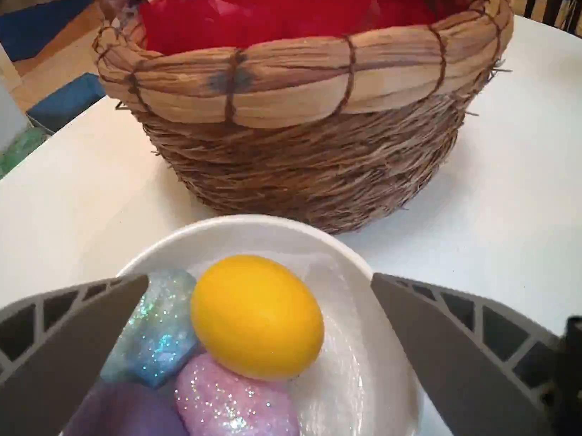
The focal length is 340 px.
Input: If the photo were read like a map with north at the top, which of the pink glitter egg at (237, 417) or the blue glitter egg at (156, 328) would be further north?
Output: the blue glitter egg
Input: Which way would a fan aimed from the blue glitter egg at (156, 328) at the yellow egg at (256, 316) push the air, left or right as seen by the camera?
Output: right
Input: Which of the pink glitter egg at (237, 417) or the yellow egg at (256, 316) survives longer if the picture is cropped upward from its bottom?
Output: the yellow egg
Input: If the yellow egg at (256, 316) were shoved straight toward the blue glitter egg at (156, 328), which way would it slide in the camera's view, left or right?
Output: left
